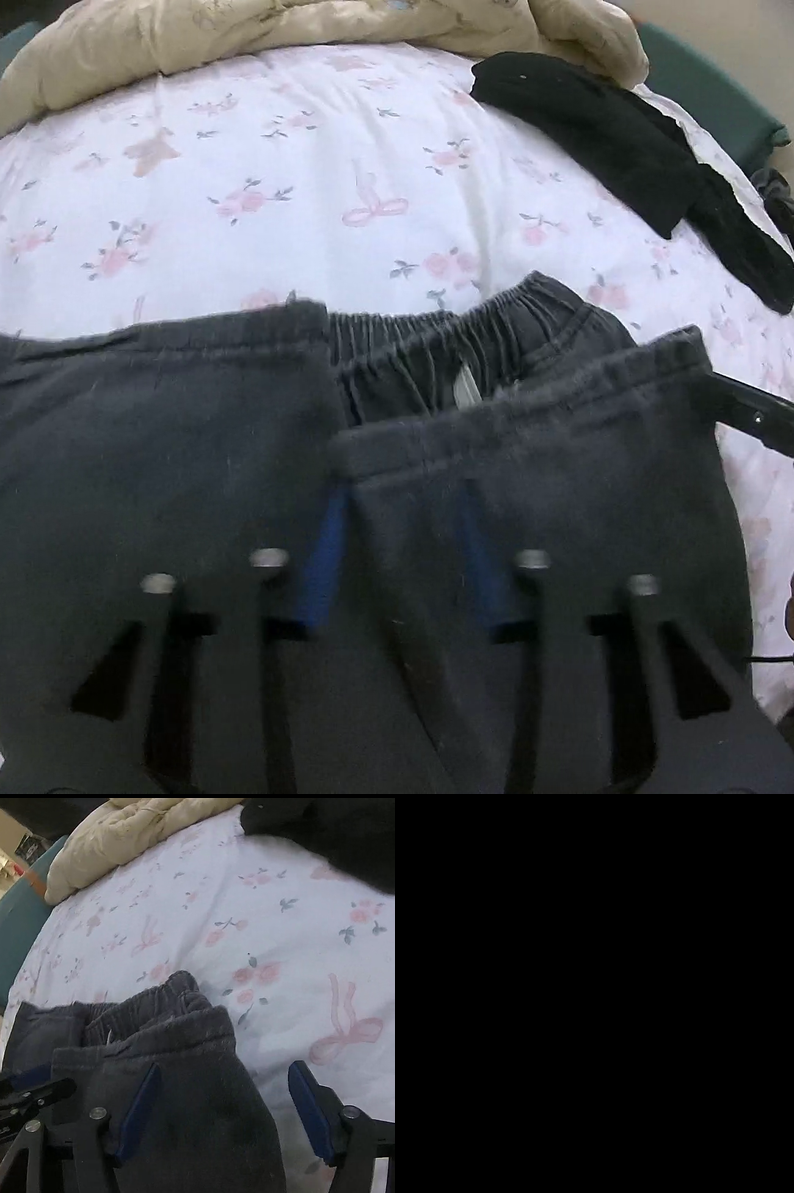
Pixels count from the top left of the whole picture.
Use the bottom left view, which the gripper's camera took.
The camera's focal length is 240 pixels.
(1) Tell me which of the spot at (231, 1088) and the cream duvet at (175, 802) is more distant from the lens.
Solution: the cream duvet at (175, 802)
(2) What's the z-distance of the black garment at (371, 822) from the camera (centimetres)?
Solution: 14.8 cm
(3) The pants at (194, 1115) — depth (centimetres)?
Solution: 13.2 cm
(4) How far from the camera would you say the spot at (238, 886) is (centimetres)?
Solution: 25.4 cm
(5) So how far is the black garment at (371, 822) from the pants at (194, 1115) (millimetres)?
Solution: 306 mm
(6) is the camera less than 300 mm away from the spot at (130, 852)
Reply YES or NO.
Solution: NO
